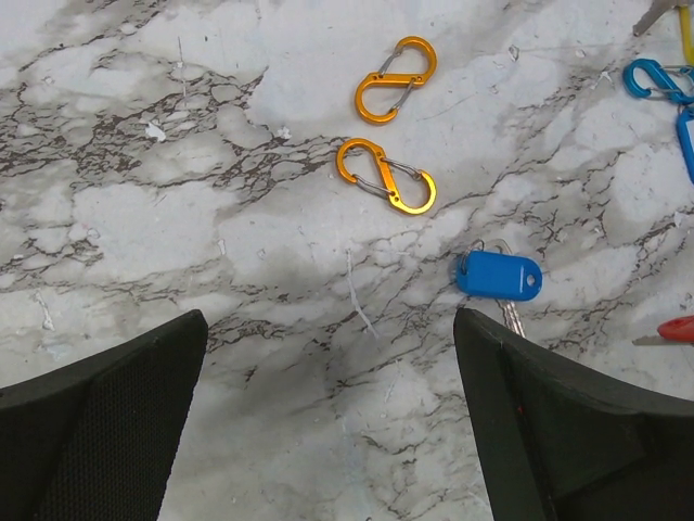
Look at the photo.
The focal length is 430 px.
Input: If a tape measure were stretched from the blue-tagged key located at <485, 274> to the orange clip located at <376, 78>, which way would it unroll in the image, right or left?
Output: Left.
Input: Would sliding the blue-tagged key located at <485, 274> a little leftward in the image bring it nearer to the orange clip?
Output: Yes.
